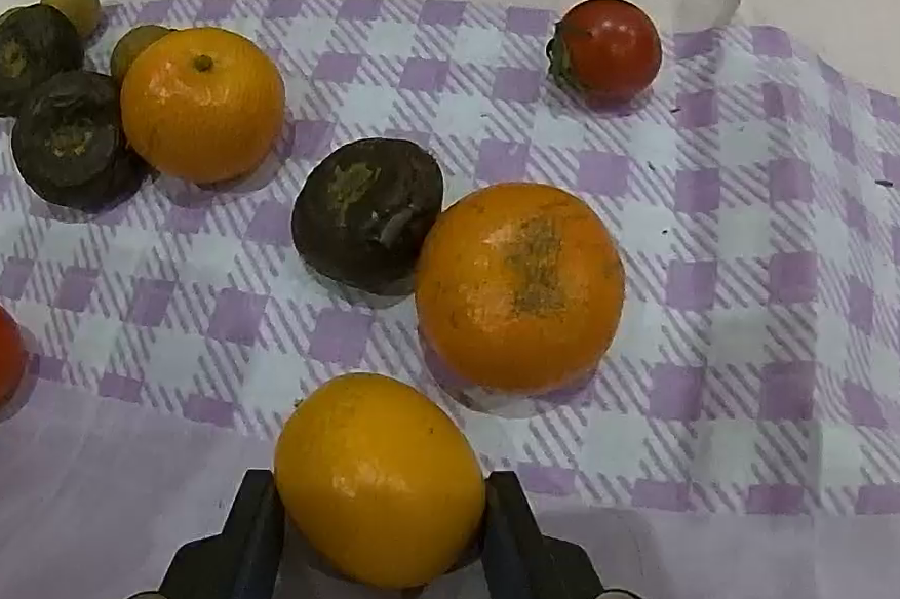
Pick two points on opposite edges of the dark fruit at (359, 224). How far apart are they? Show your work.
Actual size ~ 3.4 cm
Opposite edges: (337, 284), (393, 138)
Size in pixels = sqrt((393 - 337)**2 + (284 - 138)**2) = 156 px
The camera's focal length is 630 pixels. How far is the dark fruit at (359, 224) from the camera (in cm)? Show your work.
Distance from the camera = focal length * actual size / size in pixels = 630 * 3.4 / 156 = 13.7 cm
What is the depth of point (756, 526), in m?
0.109
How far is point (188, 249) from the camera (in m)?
0.157
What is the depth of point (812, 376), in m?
0.110
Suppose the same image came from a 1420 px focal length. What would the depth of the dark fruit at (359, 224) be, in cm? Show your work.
Distance from the camera = focal length * actual size / size in pixels = 1420 * 3.4 / 156 = 30.9 cm
